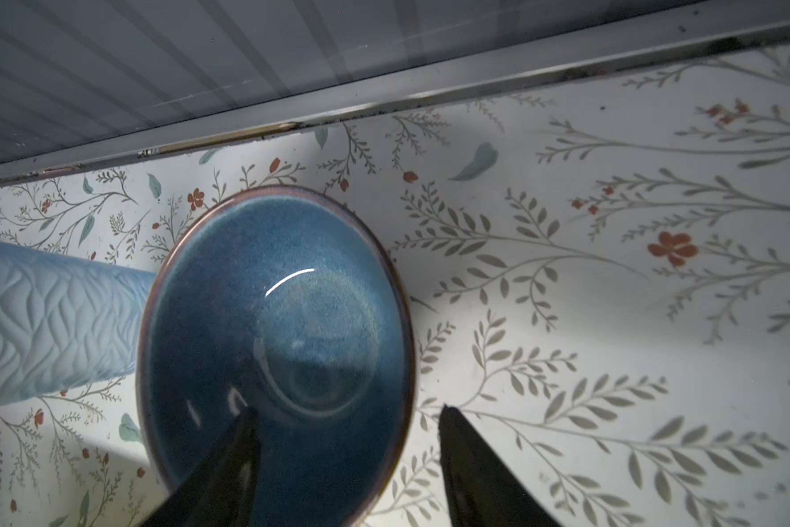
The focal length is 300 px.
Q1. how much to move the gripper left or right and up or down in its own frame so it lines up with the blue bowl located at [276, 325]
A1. left: 46 millimetres, then down: 39 millimetres

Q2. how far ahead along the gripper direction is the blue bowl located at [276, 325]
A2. 93 millimetres

